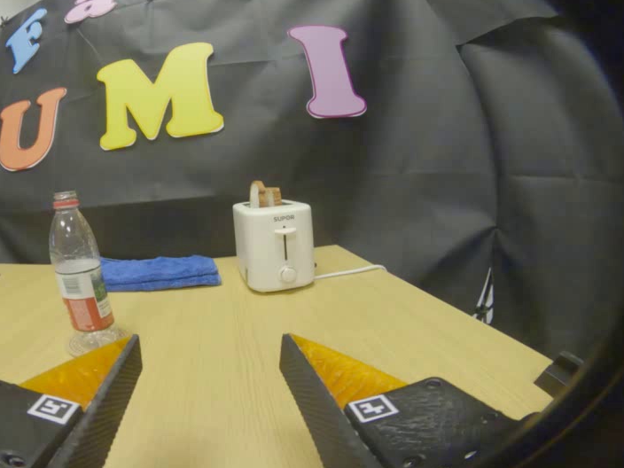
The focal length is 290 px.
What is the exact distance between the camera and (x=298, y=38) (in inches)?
23.75

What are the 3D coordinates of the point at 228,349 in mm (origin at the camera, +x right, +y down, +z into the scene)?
(-93, 165, 317)

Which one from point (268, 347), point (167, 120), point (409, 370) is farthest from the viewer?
point (167, 120)

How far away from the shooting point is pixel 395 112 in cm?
64.1

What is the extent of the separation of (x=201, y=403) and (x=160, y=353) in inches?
4.68

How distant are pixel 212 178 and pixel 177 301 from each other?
36.6 cm

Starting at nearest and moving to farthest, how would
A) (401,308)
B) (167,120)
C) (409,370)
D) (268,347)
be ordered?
(409,370)
(268,347)
(401,308)
(167,120)

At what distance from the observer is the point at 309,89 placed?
0.641m

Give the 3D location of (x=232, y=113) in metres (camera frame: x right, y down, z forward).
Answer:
(-0.184, -0.347, 0.645)

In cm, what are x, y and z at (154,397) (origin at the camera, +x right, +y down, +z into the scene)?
(-13.5, 19.0, 20.7)

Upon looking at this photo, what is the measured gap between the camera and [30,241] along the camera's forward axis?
58.7 centimetres

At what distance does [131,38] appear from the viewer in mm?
561

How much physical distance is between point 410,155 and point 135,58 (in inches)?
33.17

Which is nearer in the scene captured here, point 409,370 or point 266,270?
point 409,370

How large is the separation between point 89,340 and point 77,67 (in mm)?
964

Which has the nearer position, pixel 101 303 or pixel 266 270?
pixel 101 303

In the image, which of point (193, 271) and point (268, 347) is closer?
point (268, 347)

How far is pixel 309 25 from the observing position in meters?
0.619

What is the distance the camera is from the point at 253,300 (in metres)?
0.470

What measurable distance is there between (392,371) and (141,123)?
2.675ft

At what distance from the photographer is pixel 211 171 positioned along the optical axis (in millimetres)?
660

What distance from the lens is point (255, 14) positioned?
2.001 feet

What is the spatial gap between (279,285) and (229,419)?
31.3 centimetres
